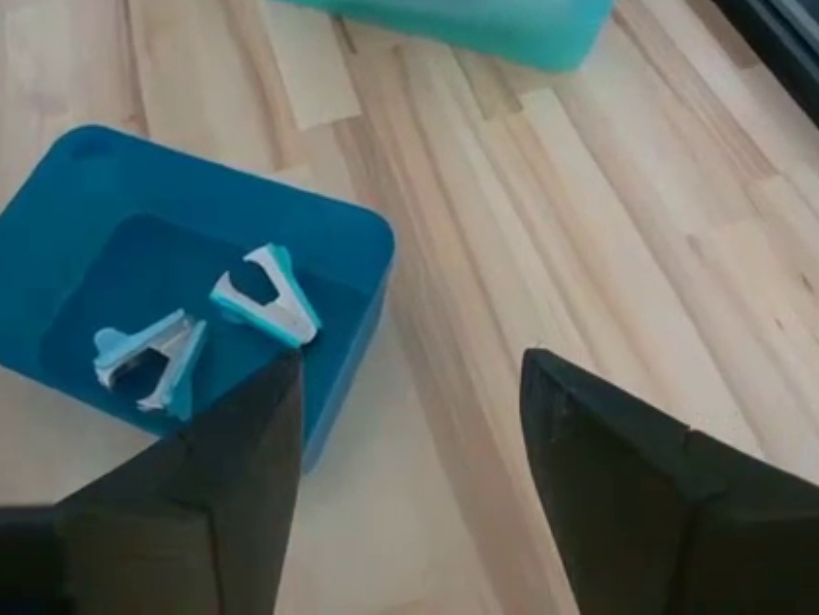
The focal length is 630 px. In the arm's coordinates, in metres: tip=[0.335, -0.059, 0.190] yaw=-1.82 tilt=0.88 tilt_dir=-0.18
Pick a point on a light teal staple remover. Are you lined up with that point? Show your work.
Light teal staple remover: at (288, 320)
Where the gripper would land, going straight down: (420, 526)
Gap right in the picture: about -0.062 m
Gap up in the picture: about 0.096 m
Picture right, in the arm's axes = (cos(yaw), sin(yaw)) = (cos(-1.82), sin(-1.82)) = (-0.247, -0.969)
Picture up, in the arm's axes = (-sin(yaw), cos(yaw)) = (0.969, -0.247)
Move = gap right * picture right + gap up * picture up = -0.062 * (-0.247, -0.969) + 0.096 * (0.969, -0.247) = (0.108, 0.036) m
New position = tip + move = (0.335, -0.059) + (0.108, 0.036) = (0.443, -0.023) m
Length of the move = sqrt(0.108^2 + 0.036^2) = 0.114 m
Lined up (within 0.02 m)? 0.114 >= 0.02, so no
